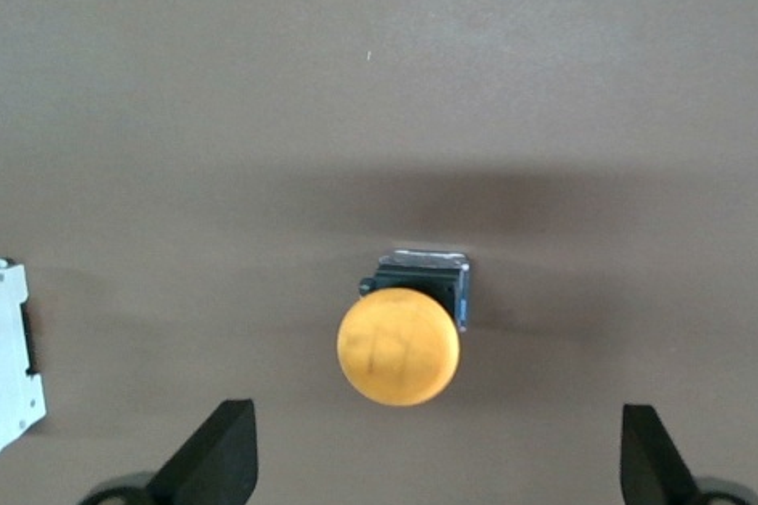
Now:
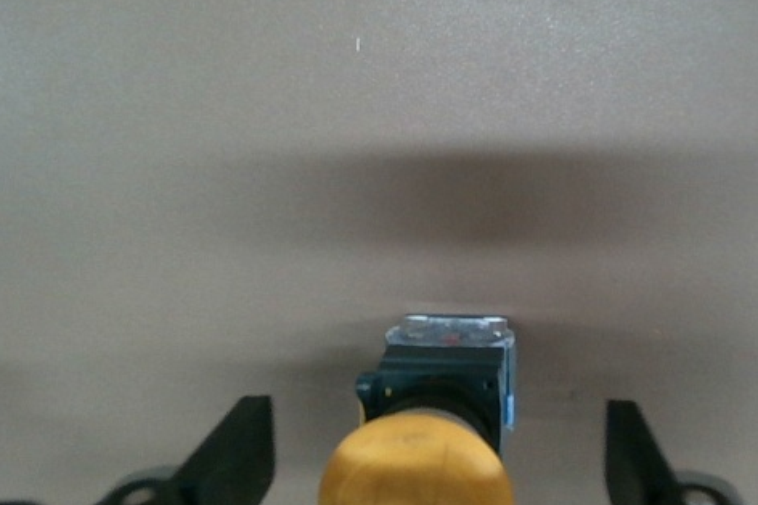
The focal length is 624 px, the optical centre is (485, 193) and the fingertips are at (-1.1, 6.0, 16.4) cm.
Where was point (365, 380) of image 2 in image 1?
[365, 283]
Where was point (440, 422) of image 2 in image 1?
[416, 294]
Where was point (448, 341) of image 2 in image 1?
[423, 264]
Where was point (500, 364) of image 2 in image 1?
[457, 278]
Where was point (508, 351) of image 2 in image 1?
[464, 272]
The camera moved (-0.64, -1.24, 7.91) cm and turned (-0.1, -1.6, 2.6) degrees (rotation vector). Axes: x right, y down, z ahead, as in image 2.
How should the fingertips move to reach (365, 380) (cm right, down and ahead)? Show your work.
In image 1: (365, 283)
Lens distortion: small
With the camera's turn undone = (365, 283) rotated by (0.1, 1.6, -2.6) degrees = (387, 286)
Shift in y = 286 - 380 = -94 px
Pixels from centre = 286 - 193 = 93 px
Depth = (focal length × move down - pixels from centre × move ahead) / shift = (624 × (-1.24) - 93 × 7.91) / (-94) = (-773.76 - 735.63) / (-94) = -1509.39 / (-94) = 16.1 cm
Right of the camera = (x - centre x) × depth / focal length = (365 - 485) × 16.1 / 624 = -3.1 cm
Down from the camera = (y - centre y) × depth / focal length = (380 - 193) × 16.1 / 624 = 4.8 cm
From the fingertips = (right, down, depth) - fingertips = (-3.1, 4.8, 16.1) - (-1.1, 6.0, 16.4) = (-2.0, -1.2, -0.3) cm
Between the fingers? maybe
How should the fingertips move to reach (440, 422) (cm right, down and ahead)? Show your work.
In image 1: (416, 294)
Lens distortion: small
With the camera's turn undone = (416, 294) rotated by (0.1, 1.6, -2.6) degrees = (438, 295)
Shift in y = 295 - 422 = -127 px
Pixels from centre = 295 - 193 = 102 px
Depth = (focal length × move down - pixels from centre × move ahead) / shift = (624 × (-1.24) - 102 × 7.91) / (-127) = (-773.76 - 806.82) / (-127) = -1580.58 / (-127) = 12.4 cm
Right of the camera = (x - centre x) × depth / focal length = (440 - 485) × 12.4 / 624 = -0.9 cm
Down from the camera = (y - centre y) × depth / focal length = (422 - 193) × 12.4 / 624 = 4.6 cm
From the fingertips = (right, down, depth) - fingertips = (-0.9, 4.6, 12.4) - (-1.1, 6.0, 16.4) = (0.2, -1.4, -4.0) cm
Between the fingers? no
